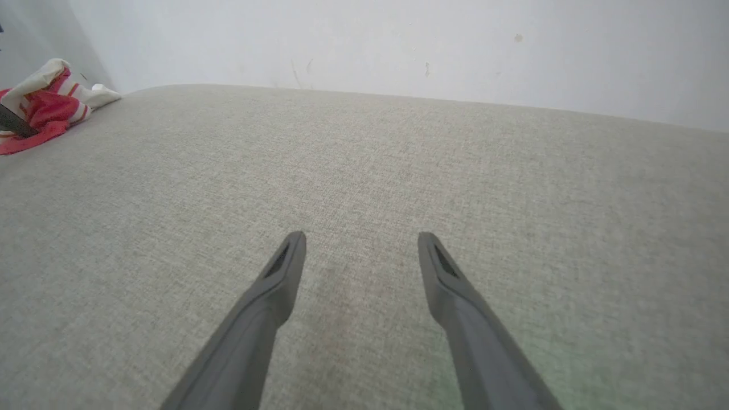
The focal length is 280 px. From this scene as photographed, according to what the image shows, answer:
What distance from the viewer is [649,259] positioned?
0.112 meters

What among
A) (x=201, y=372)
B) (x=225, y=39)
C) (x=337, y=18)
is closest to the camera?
(x=201, y=372)

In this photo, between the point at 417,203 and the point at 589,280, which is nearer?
the point at 589,280

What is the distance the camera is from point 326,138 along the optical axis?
21.5 cm

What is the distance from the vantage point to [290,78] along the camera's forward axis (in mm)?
581

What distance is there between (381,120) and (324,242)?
0.152m

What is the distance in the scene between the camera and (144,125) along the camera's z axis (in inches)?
10.85

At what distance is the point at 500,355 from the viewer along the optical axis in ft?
0.200

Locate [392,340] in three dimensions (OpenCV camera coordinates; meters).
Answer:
(0.009, 0.040, 0.096)

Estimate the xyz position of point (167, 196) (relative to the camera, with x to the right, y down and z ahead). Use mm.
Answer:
(-122, -18, 169)

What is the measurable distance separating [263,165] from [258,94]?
204 millimetres

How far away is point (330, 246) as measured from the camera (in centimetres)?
12.9

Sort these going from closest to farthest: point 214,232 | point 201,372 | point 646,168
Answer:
point 201,372, point 214,232, point 646,168

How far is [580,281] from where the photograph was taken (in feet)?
0.349

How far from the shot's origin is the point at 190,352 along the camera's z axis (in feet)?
0.330

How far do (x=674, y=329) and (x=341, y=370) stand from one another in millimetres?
115

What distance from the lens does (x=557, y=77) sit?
1.276ft

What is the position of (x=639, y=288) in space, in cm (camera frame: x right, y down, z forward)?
(10.5, 2.4, 10.2)

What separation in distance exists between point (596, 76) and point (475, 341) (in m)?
0.478

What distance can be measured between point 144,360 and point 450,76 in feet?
1.659

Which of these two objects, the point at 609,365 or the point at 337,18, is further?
the point at 337,18

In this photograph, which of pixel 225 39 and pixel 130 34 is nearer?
pixel 225 39

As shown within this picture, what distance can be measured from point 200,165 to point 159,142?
79mm
